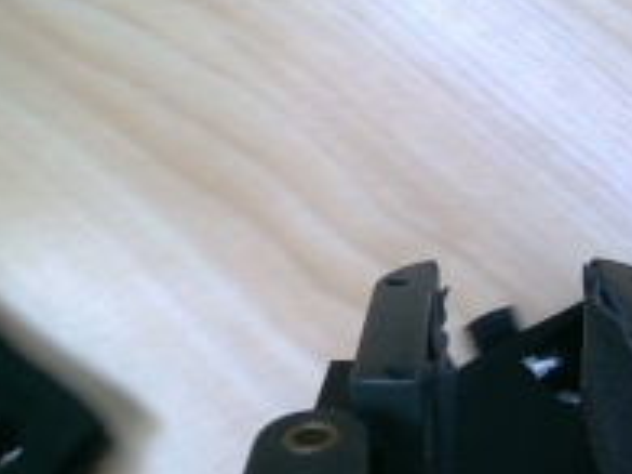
### What depth would a depth sensor at the camera report for the spot at pixel (290, 118)?
a. 0.131 meters
b. 0.209 meters
b

### Could you check if the spot at pixel (312, 150) is closer to the camera than 0.4 meters?
a. Yes
b. No
a

### camera-to-spot at pixel (153, 449) minus camera-to-spot at pixel (503, 472)?
a. 0.029 meters
b. 0.046 meters
c. 0.074 meters
a

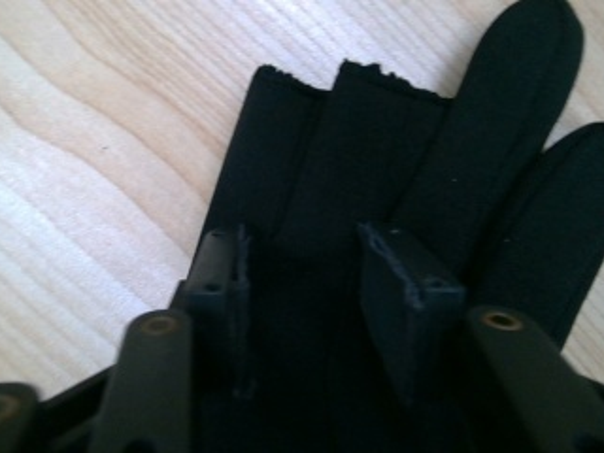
### What depth would a depth sensor at the camera report for the spot at pixel (206, 342)?
a. 0.143 meters
b. 0.070 meters
b

### Could you check if the spot at pixel (331, 70) is closer to the camera than 0.06 meters?
a. No
b. Yes
a

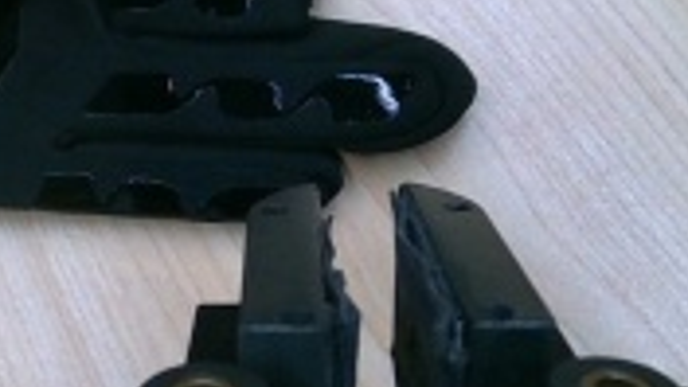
### What depth would a depth sensor at the camera report for the spot at pixel (107, 21)?
a. 0.621 meters
b. 0.338 meters
c. 0.184 meters
d. 1.141 meters
c

### Could you check if the spot at pixel (646, 134) is closer to the camera than 0.092 meters?
a. Yes
b. No
b

